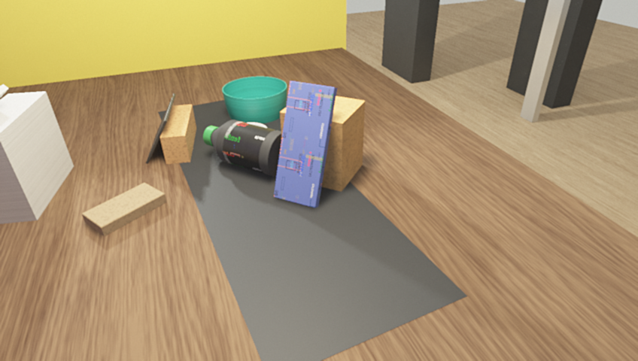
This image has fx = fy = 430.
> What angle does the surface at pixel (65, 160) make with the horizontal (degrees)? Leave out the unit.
90
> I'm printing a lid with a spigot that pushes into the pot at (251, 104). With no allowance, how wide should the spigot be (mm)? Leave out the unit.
115
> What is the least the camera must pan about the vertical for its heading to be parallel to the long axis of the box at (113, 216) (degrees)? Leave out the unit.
38
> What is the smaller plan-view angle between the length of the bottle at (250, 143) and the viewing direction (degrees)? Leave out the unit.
60
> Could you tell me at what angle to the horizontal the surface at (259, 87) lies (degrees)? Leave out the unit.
84
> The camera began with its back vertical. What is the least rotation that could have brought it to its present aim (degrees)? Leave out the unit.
32
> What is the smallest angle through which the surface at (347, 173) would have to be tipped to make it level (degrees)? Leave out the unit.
90
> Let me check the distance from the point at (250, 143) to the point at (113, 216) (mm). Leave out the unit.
195
